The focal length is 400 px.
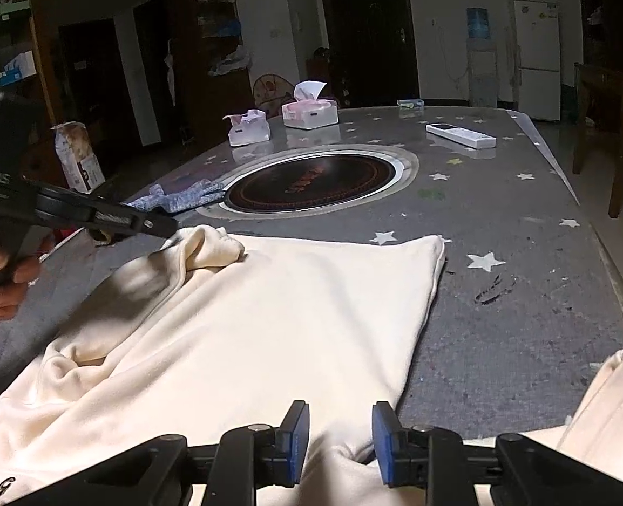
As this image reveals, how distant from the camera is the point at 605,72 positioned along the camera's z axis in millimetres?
1588

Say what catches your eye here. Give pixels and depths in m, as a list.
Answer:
- cream sweatshirt (253,328): 0.258 m
- grey star-patterned table (528,285): 0.262 m
- white remote (461,135): 0.618 m

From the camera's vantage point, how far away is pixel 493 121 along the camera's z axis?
77.1 cm

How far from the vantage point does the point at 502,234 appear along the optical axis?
33.4cm

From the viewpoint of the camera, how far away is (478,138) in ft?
1.923

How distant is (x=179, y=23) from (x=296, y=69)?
4.490 feet

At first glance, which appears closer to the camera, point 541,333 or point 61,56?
point 541,333

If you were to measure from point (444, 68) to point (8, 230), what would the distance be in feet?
16.300

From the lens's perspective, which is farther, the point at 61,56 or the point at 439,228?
the point at 61,56

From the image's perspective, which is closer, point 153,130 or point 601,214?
point 601,214

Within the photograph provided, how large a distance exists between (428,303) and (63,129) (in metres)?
2.399

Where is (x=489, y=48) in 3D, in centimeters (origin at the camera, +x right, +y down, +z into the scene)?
(196.9, -245.8, 388.6)

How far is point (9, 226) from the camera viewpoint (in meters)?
0.215

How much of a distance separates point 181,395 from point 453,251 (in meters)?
0.237

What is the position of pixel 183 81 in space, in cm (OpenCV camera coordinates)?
(-130.4, -178.6, 369.5)

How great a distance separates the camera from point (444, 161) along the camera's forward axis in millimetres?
545

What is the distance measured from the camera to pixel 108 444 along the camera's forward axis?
0.181 m

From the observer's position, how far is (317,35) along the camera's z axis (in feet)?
14.397
